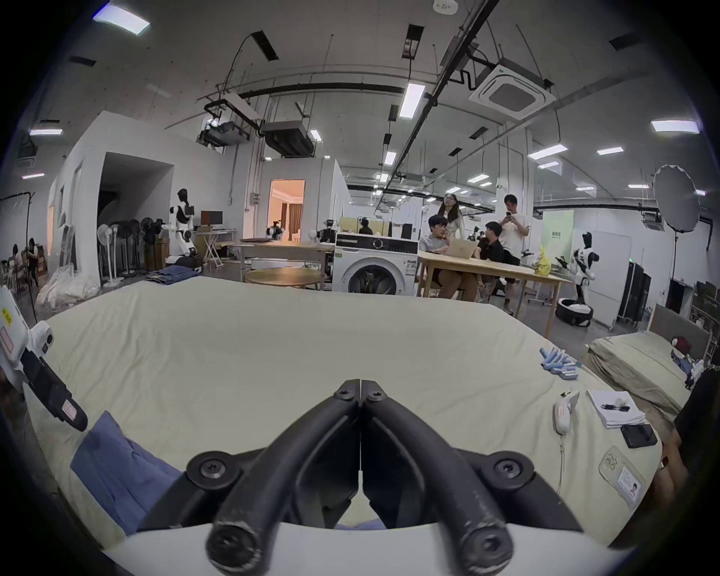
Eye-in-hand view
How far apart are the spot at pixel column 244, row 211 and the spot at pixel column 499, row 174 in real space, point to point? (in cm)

roughly 788.7 cm

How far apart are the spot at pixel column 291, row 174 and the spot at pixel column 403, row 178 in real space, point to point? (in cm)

roughly 441.0 cm

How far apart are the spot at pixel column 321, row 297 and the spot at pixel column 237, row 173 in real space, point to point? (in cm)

roughly 625.8 cm

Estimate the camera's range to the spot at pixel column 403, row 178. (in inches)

roughly 303.4 in

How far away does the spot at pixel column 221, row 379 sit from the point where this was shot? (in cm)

roughly 33.3 cm

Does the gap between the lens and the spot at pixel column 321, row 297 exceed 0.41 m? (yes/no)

yes

